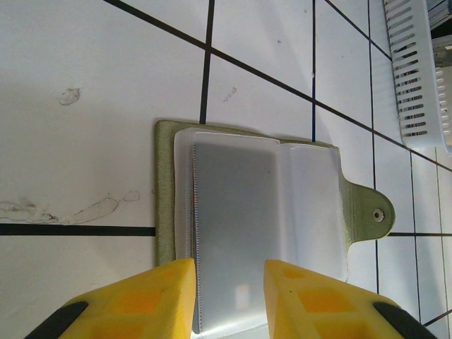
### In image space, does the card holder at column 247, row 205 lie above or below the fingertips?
above

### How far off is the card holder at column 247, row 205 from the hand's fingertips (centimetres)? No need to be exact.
6

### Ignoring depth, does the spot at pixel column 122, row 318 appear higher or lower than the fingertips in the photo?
lower

